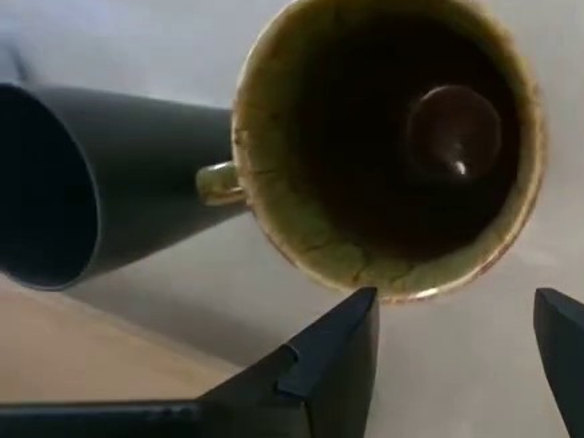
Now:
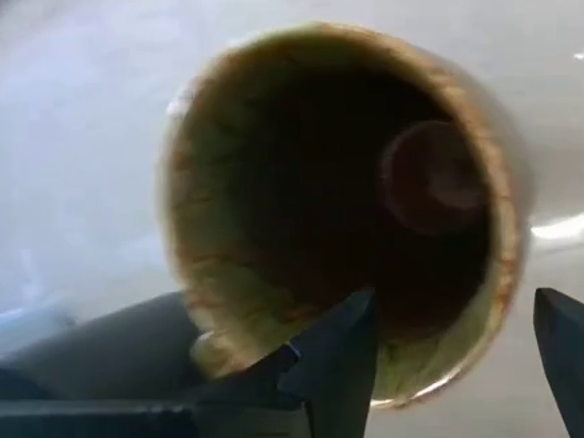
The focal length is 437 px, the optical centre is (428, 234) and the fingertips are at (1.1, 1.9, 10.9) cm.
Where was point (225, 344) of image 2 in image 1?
[244, 187]
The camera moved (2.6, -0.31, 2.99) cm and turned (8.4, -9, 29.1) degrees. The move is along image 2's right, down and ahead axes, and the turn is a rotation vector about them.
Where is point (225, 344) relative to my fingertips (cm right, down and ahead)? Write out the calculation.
In image 1: (244, 187)
Lens distortion: small
With the camera's turn undone = (244, 187) rotated by (-8.4, 9, -29.1) degrees = (332, 324)
Parallax in x = 332 - 225 = 107 px
Pixels from centre = 332 - 428 = -96 px
Depth = (focal length * move right - pixels from centre * move ahead) / parallax = (437 * 2.6 - (-96) * 2.99) / 107 = (1136.2 - (-287.04)) / 107 = 1423.24 / 107 = 13.3 cm
Right of the camera = (x - centre x) * depth / focal length = (225 - 428) * 13.3 / 437 = -6.2 cm
Down from the camera = (y - centre y) * depth / focal length = (344 - 234) * 13.3 / 437 = 3.3 cm
Offset = (right, down, depth) - fingertips = (-6.2, 3.3, 13.3) - (1.1, 1.9, 10.9) = (-7.3, 1.4, 2.4) cm
Is that point where the fingertips would close? no
